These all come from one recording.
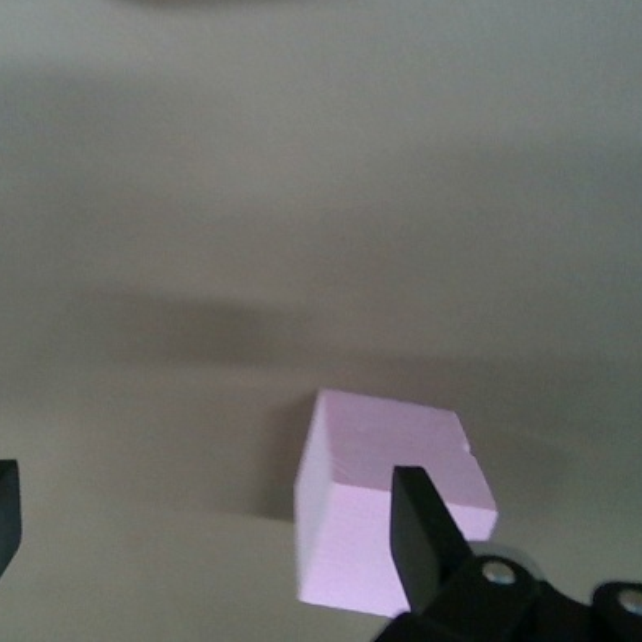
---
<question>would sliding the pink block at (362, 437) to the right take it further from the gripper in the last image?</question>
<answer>Yes</answer>
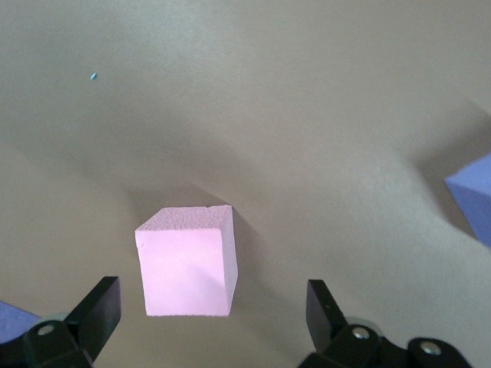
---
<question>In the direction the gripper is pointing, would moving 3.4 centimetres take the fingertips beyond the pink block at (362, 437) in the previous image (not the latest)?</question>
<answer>No</answer>
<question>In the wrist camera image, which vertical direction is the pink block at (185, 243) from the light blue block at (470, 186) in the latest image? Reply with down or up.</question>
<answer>down</answer>
